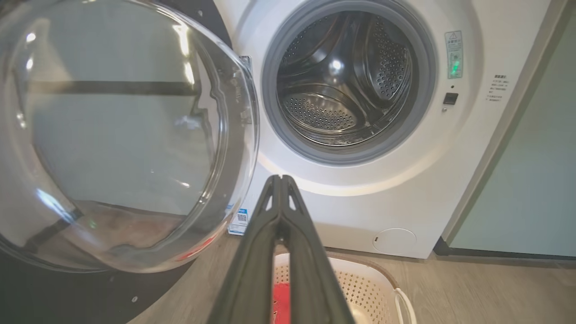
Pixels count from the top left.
From where the camera stands, is point 484,41 or point 352,162 closer? Use a full sentence. Of point 352,162 and point 484,41, the one nearer the lens is point 484,41.
what depth is point 459,291 at
Use a full sentence. The depth of point 459,291 is 22.3 inches.
Could you check if point 491,98 is closer to the camera than 7 inches? Answer yes or no. No
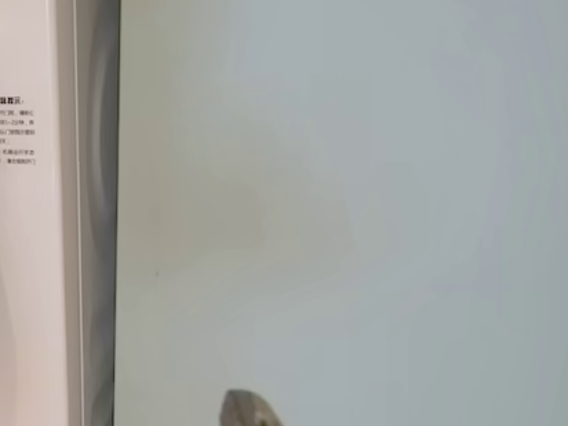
what depth is point 203,230 at
Use a full sentence. The depth of point 203,230 is 19.5 inches.
Could you check if point 315,13 is closer to the camera than 8 inches? Answer yes or no. No
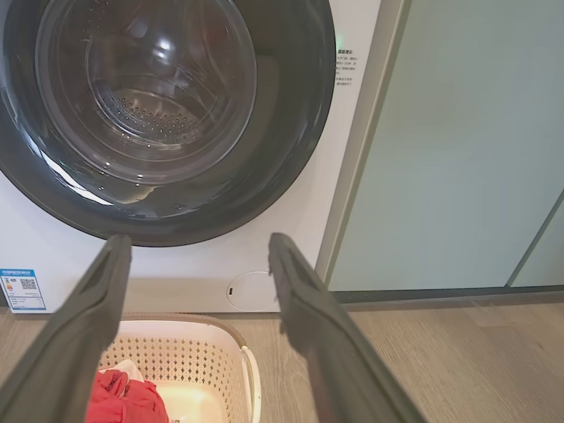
what depth is point 508,416 at
Use a full sentence. The depth of point 508,416 is 26.6 inches.
Could you check if point 18,329 is closer to the camera than 34 inches? Answer yes or no. Yes
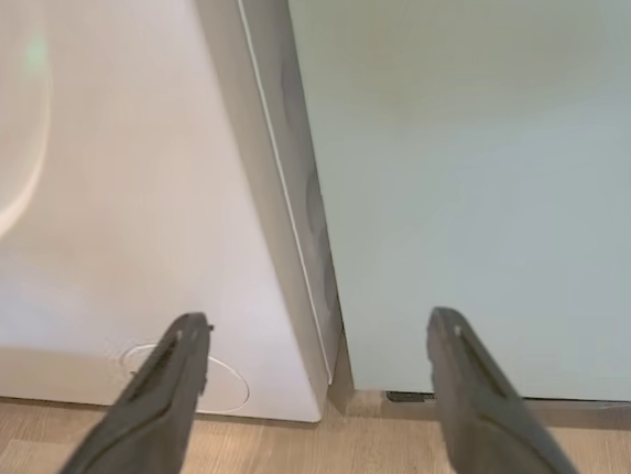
what depth is point 454,178 at
Use a full sentence. The depth of point 454,178 is 10.7 inches.
Could you check if point 615,79 is closer to the camera than 5 inches? Answer yes or no. No
